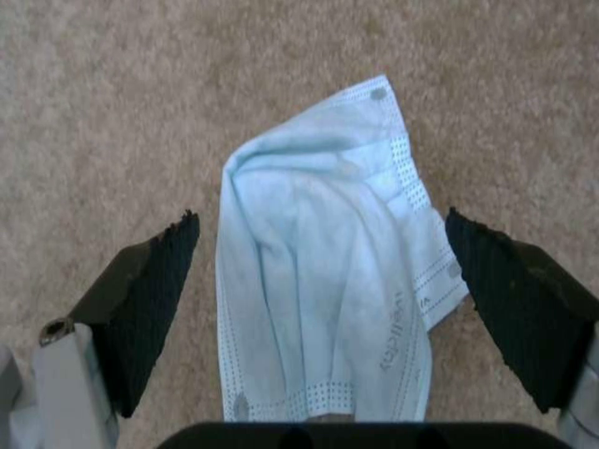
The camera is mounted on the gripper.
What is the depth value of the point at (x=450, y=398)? Looks like 13.1 cm.
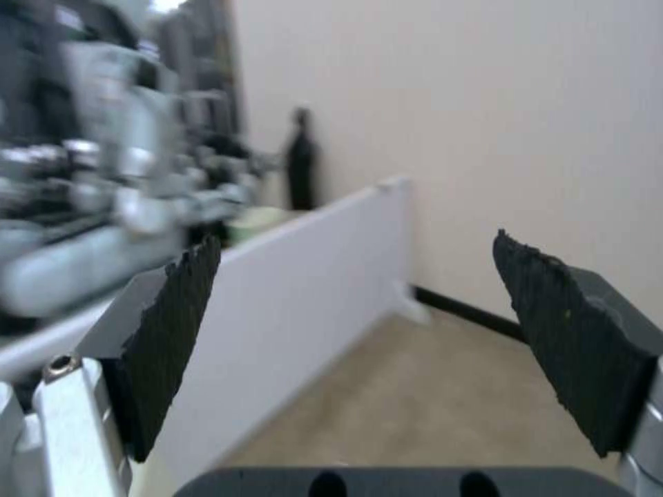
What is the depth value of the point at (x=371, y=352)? Looks like 119.4 cm.
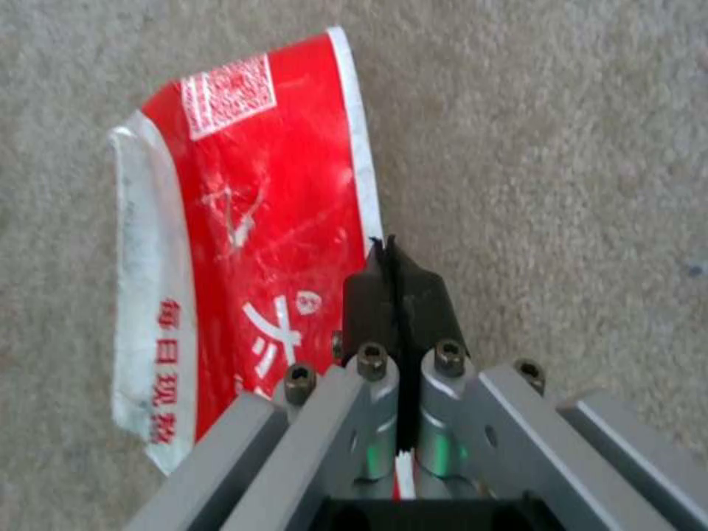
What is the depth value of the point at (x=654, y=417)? Looks like 13.0 cm.
